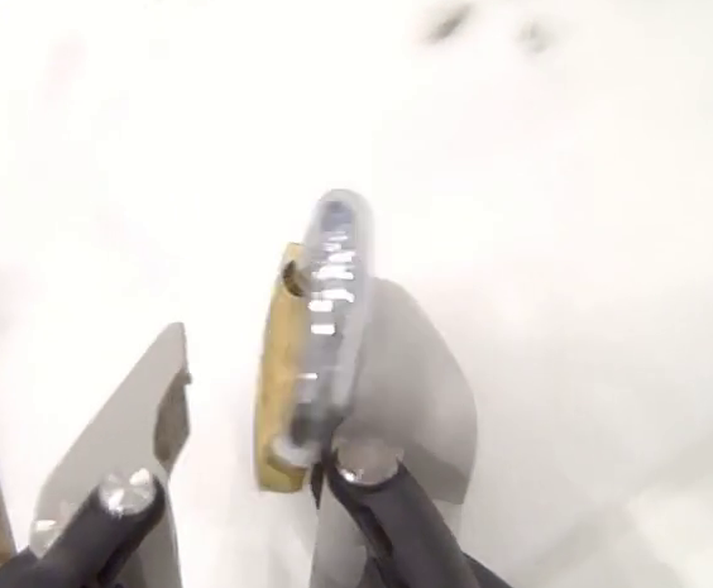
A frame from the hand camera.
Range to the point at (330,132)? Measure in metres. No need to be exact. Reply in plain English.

From the lens, the point at (330,132) is about 0.18 metres away.

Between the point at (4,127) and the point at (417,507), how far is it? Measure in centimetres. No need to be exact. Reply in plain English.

The segment joining the point at (417,507) and the point at (4,127) has a length of 32 centimetres.

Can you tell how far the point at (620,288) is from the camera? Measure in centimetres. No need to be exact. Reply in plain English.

From where the picture was taken, the point at (620,288) is about 13 centimetres away.

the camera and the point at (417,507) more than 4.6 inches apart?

no

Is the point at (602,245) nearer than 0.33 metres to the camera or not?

yes

